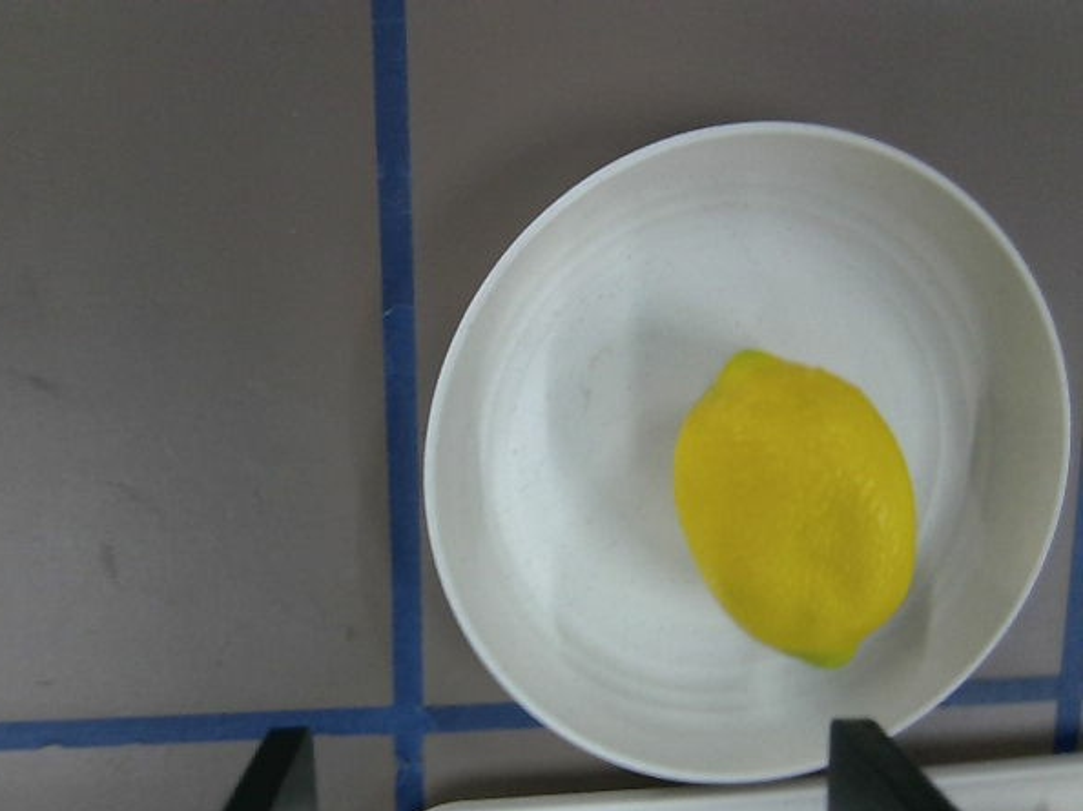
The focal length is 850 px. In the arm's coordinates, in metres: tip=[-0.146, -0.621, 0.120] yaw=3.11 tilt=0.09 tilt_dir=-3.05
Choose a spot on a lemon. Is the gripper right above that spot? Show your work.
Lemon: at (794, 509)
Where the gripper would land: (513, 587)
Gap right in the image ≈ 0.068 m
Gap up in the image ≈ 0.032 m
Image right, in the arm's axes = (cos(yaw), sin(yaw)) = (cos(3.11), sin(3.11)) = (-1.000, 0.032)
Image up, in the arm's axes = (-sin(yaw), cos(yaw)) = (-0.032, -1.000)
Move = gap right × image right + gap up × image up = 0.068 × (-1.000, 0.032) + 0.032 × (-0.032, -1.000) = (-0.069, -0.030) m
New position = tip + move = (-0.146, -0.621) + (-0.069, -0.030) = (-0.215, -0.651) m
Length of the move = √((-0.069)² + (-0.030)²) = 0.075 m
Lined up (within 0.02 m)? 0.075 ≥ 0.02, so no
